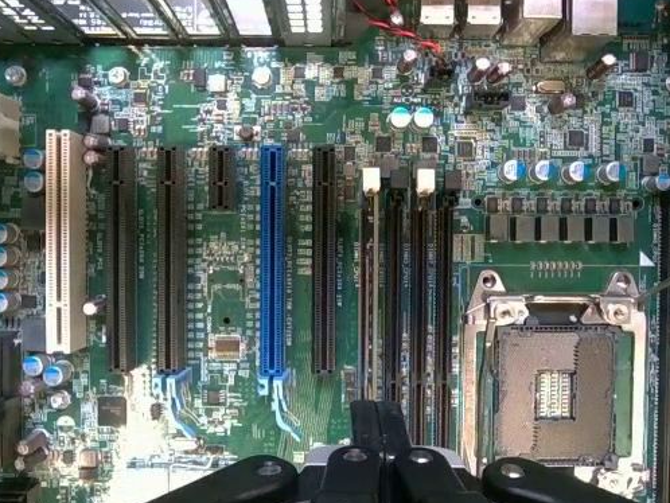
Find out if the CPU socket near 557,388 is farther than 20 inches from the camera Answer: nope
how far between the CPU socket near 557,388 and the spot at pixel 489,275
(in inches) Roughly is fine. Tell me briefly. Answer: It's about 2 inches.
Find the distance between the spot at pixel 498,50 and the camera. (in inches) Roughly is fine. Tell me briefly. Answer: Estimated at 9 inches.
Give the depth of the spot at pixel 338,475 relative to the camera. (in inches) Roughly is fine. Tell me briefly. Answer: Roughly 4 inches.
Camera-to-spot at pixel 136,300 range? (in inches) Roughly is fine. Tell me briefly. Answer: 9 inches, roughly.
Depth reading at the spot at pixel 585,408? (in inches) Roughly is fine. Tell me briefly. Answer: I'd say 9 inches.
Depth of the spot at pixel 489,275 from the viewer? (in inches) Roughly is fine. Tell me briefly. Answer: The camera is 9 inches from the spot at pixel 489,275.
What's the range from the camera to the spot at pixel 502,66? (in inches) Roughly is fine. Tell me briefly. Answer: Somewhere near 8 inches.
